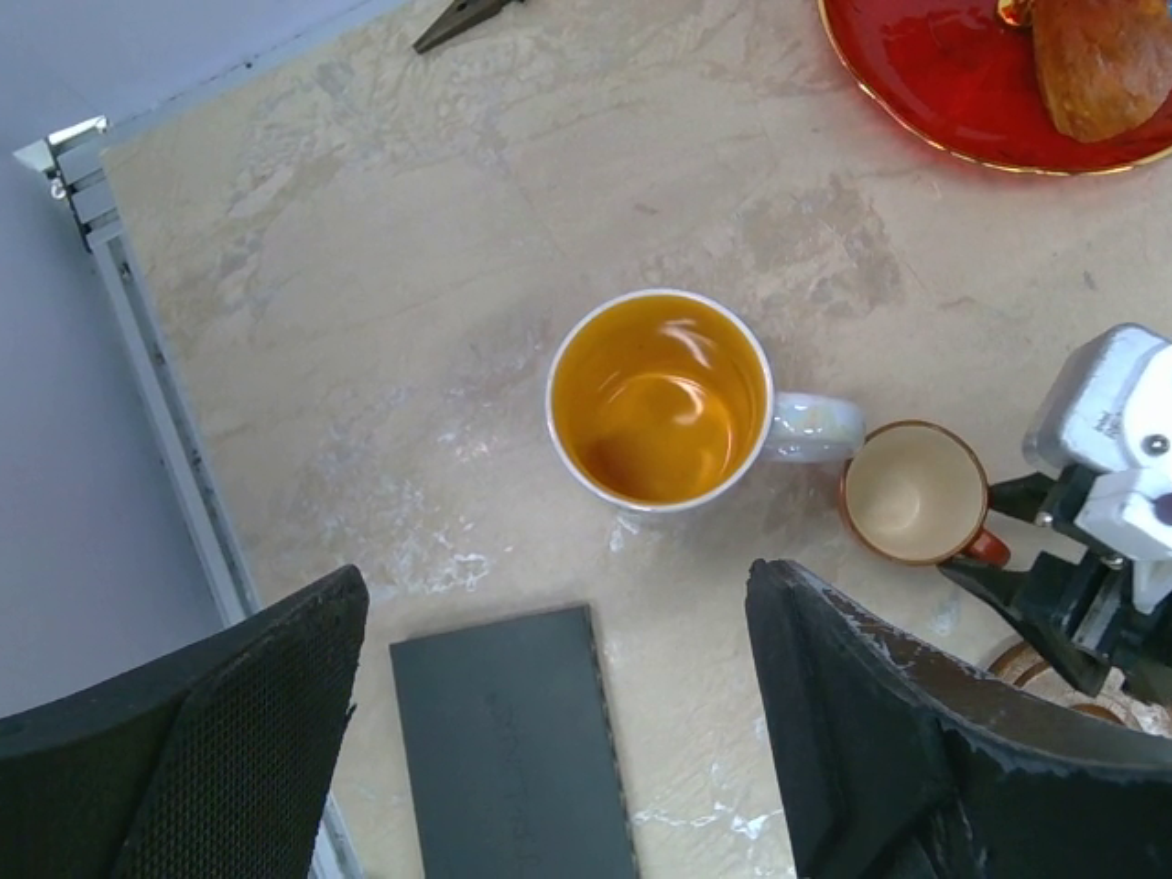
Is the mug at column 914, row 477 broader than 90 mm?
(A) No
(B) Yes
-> (A) No
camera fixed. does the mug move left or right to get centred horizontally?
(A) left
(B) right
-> (A) left
